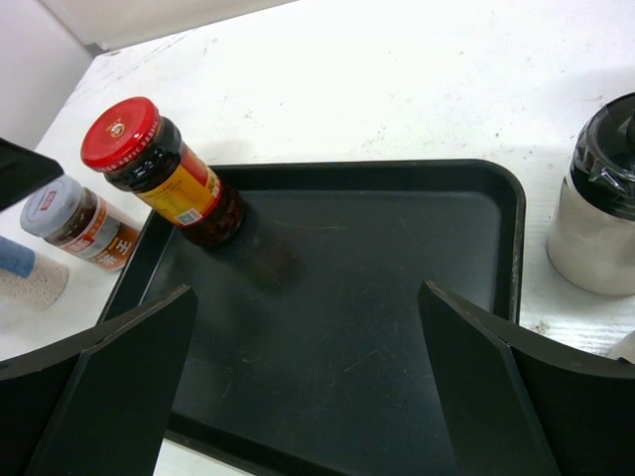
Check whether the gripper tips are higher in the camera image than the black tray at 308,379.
Yes.

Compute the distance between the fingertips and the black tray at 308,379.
The black tray at 308,379 is located 6.1 inches from the end effector's fingertips.

